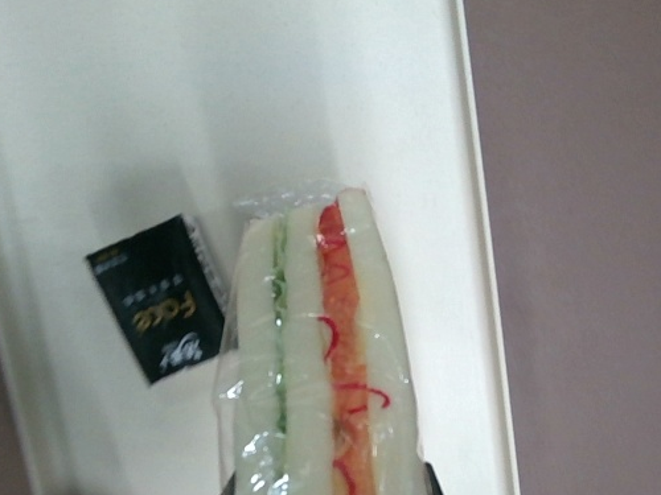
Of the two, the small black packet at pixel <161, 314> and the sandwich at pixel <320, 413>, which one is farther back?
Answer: The small black packet
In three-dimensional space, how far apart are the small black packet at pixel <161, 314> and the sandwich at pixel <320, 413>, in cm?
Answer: ~15.5 cm
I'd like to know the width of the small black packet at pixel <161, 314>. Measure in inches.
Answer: ~2.1 in
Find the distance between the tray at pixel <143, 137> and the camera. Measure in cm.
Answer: ~26.9 cm
